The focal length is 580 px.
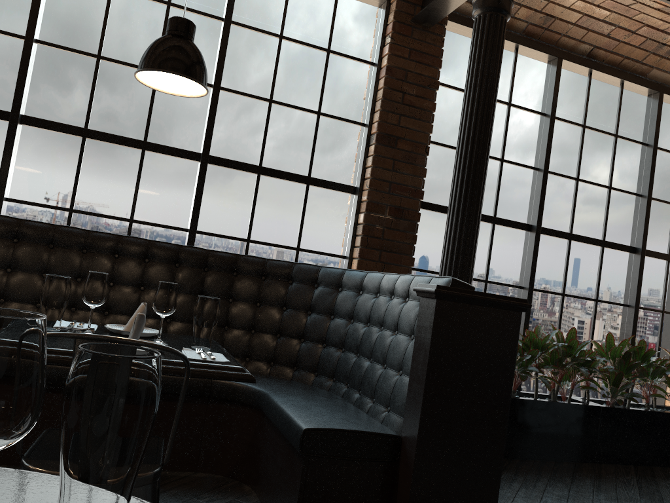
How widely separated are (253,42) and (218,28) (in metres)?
0.27

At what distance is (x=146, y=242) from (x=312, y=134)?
161cm

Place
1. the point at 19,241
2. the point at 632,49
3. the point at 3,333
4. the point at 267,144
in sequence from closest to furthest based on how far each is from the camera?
the point at 3,333
the point at 19,241
the point at 267,144
the point at 632,49

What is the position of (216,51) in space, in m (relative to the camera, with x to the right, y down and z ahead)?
(-0.87, -1.47, 4.27)

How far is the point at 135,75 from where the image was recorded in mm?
2271

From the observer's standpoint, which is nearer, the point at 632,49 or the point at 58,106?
the point at 58,106

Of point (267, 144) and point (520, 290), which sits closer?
point (267, 144)

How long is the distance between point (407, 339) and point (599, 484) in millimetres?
2335

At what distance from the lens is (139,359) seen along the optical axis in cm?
64

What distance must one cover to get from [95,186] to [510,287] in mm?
3469

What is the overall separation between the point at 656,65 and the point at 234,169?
161 inches

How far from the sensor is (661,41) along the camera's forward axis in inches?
203

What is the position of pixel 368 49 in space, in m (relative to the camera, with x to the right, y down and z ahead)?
(0.27, -1.63, 4.68)

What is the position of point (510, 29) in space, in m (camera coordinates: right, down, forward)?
(1.53, -1.93, 5.04)

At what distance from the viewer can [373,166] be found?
4.48 metres

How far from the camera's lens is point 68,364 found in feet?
5.88

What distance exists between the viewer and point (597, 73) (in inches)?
214

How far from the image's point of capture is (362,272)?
346 cm

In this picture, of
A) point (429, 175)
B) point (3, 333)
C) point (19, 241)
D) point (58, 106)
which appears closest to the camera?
point (3, 333)

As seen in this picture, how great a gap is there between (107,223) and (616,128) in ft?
15.1

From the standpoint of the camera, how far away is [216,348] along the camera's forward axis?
242 centimetres

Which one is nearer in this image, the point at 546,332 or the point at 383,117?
the point at 383,117

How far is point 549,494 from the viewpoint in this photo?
144 inches
